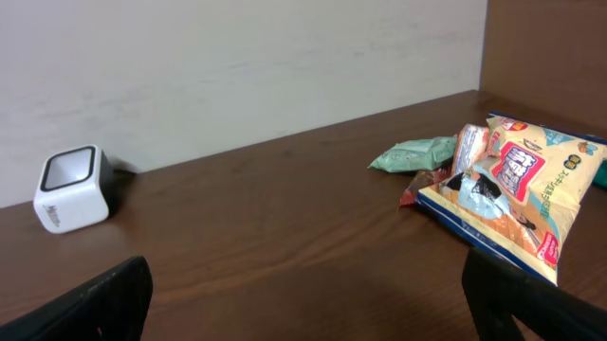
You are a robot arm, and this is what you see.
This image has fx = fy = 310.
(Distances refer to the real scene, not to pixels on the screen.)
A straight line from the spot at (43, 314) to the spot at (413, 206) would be 36.4 cm long.
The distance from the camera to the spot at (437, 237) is 32.3 cm.
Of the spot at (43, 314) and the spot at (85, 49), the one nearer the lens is the spot at (43, 314).
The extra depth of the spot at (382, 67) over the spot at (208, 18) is 10.5 cm.
